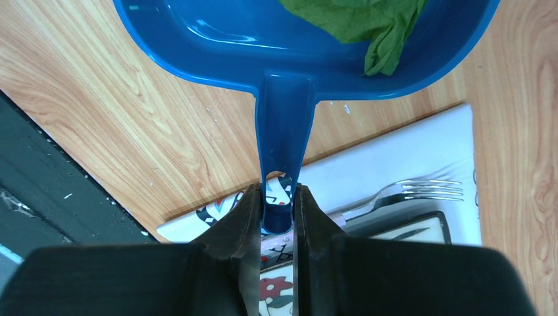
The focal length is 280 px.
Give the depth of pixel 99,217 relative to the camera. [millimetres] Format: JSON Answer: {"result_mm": 254}
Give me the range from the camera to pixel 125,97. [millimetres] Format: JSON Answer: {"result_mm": 201}
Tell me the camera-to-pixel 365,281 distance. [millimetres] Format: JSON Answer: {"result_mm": 31}
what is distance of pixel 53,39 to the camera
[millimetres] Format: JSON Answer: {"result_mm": 179}
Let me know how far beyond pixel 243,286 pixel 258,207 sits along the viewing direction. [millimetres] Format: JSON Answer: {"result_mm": 46}
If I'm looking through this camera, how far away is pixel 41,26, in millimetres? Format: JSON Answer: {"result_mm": 175}
